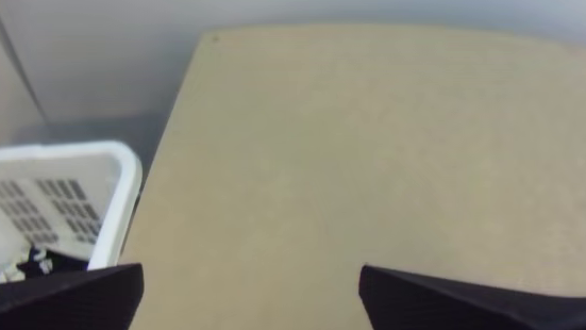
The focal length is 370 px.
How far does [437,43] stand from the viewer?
0.45 metres

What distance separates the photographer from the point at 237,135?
35.9cm

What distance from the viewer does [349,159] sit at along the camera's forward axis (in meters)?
0.33

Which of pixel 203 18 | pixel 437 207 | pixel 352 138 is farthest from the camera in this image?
pixel 203 18

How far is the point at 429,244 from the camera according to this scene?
10.58 inches

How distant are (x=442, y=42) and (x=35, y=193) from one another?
588 millimetres

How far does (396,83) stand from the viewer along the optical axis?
0.40m

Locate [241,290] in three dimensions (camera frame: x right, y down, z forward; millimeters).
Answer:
(-36, 91, 255)

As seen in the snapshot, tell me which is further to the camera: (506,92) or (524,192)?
(506,92)

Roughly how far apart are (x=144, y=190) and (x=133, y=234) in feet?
0.16

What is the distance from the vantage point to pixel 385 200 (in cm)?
29.8

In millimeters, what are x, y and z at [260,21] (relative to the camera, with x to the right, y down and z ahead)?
(-45, -214, 519)

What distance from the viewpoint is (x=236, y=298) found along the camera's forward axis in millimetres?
250

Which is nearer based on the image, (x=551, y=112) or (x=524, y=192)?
(x=524, y=192)

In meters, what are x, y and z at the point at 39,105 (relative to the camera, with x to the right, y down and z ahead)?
(-0.524, -0.132, 0.629)

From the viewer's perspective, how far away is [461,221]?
27.9cm

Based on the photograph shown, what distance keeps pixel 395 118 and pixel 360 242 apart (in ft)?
0.48

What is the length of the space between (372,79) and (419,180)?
0.15 metres

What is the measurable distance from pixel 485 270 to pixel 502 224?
0.05 metres

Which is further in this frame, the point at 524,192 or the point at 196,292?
the point at 524,192

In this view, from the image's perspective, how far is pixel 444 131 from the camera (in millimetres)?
345

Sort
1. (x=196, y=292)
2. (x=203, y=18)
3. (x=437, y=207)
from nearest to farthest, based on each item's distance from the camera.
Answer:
(x=196, y=292), (x=437, y=207), (x=203, y=18)

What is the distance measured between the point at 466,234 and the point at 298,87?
23.4cm
